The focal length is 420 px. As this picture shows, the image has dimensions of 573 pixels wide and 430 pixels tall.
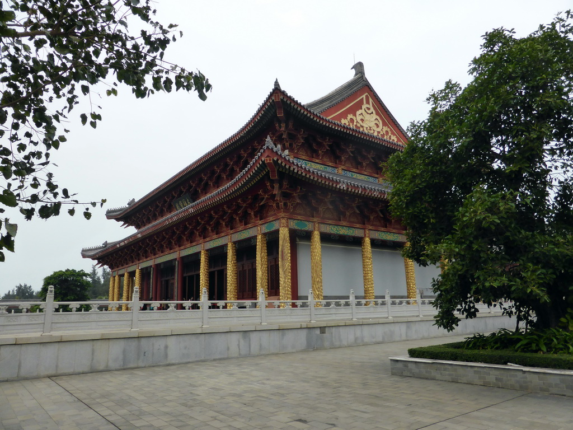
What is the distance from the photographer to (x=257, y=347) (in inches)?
492

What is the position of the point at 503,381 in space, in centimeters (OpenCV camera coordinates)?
(360, 276, 700)

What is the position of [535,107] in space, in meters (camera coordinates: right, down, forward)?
(4.35, -1.88, 7.38)

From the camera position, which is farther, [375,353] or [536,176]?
[375,353]

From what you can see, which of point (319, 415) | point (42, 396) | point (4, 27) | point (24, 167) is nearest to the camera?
point (4, 27)

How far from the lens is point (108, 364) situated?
10.1 metres

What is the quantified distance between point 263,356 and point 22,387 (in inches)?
238

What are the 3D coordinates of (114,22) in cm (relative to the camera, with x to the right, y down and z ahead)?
(-197, -221, 486)

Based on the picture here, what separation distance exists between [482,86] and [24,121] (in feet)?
25.3

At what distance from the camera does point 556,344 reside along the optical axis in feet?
23.5

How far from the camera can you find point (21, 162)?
14.3 ft

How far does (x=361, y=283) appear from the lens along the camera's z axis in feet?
59.9

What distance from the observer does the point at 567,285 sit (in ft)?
24.3

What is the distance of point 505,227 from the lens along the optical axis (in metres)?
7.20

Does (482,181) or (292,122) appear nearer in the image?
(482,181)

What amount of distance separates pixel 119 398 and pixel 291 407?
2.95m

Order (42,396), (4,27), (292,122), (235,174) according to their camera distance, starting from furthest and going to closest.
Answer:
1. (235,174)
2. (292,122)
3. (42,396)
4. (4,27)

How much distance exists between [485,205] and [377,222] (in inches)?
467

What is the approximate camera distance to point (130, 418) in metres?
5.67

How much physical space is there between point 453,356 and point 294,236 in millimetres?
9486

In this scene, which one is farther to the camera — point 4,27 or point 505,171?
point 505,171

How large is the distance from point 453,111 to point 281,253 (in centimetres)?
835

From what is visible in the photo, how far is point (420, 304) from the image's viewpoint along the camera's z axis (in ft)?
56.2
